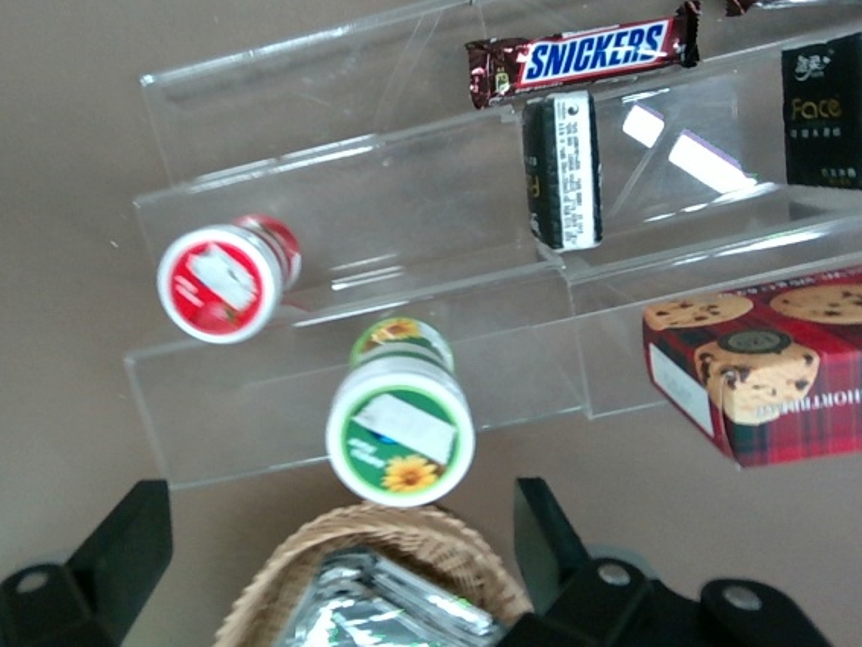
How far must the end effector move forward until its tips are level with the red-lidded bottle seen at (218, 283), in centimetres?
12.2
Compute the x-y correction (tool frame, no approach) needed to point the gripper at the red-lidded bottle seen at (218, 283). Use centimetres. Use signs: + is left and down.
[6.6, -3.7]
